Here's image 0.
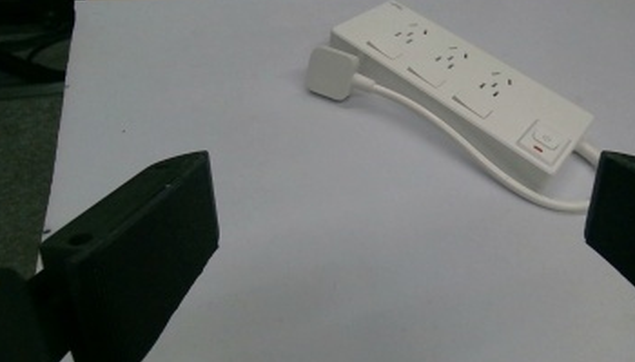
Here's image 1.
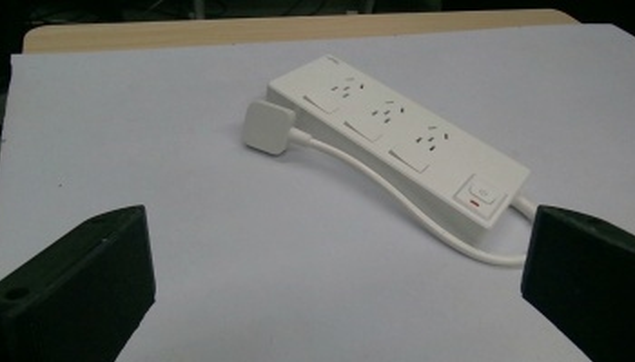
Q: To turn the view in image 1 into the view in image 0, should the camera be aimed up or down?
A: down
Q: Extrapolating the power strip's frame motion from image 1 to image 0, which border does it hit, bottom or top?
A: top
